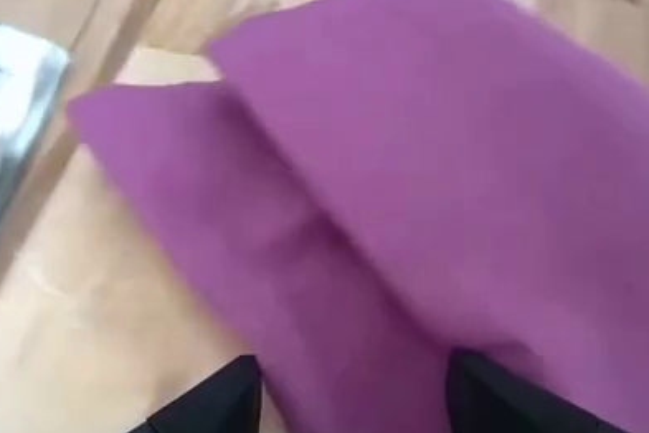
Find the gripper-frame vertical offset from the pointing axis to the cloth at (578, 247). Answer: 23 millimetres up
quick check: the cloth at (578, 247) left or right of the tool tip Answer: Right
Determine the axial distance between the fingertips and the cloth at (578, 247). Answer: ~19 millimetres
